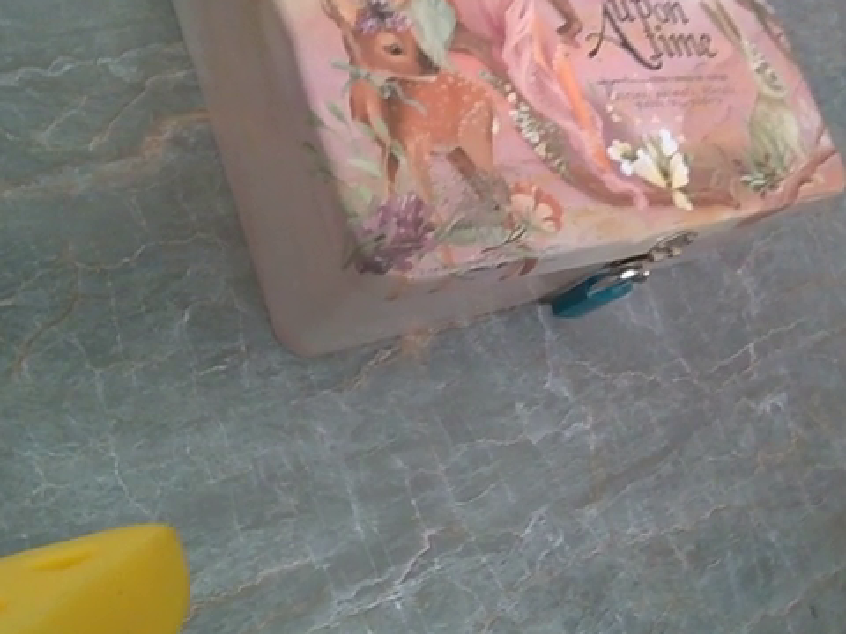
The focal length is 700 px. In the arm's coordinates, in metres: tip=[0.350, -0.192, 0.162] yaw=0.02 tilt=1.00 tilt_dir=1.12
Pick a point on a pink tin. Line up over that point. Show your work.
Pink tin: pixel (483, 88)
Where the gripper would land: (248, 580)
Offset right in the image ~ 0.029 m
Offset up in the image ~ 0.135 m
Image right, in the arm's axes = (cos(yaw), sin(yaw)) = (cos(0.02), sin(0.02)) = (1.000, 0.020)
Image up, in the arm's axes = (-sin(yaw), cos(yaw)) = (-0.020, 1.000)
Move = offset right * image right + offset up * image up = 0.029 * (1.000, 0.020) + 0.135 * (-0.020, 1.000) = (0.026, 0.136) m
Target = tip + move = (0.350, -0.192) + (0.026, 0.136) = (0.376, -0.056) m
Length of the move = sqrt(0.026**2 + 0.136**2) = 0.138 m
Lined up already (within 0.02 m)? 0.138 >= 0.02, so no
